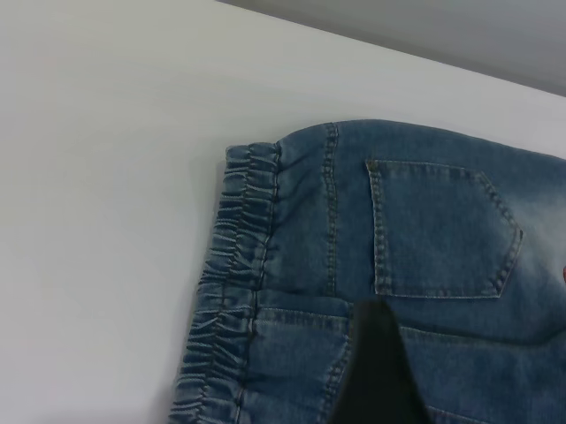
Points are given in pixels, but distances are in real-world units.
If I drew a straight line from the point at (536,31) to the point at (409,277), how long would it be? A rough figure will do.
roughly 31 cm

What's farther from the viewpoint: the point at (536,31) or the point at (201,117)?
The point at (536,31), I'd say.

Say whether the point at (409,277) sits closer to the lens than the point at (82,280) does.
nope

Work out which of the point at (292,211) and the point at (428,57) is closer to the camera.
The point at (292,211), it seems.

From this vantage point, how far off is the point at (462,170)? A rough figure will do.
Looks like 49 cm.

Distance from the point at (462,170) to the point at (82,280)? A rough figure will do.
I'd say 33 cm.

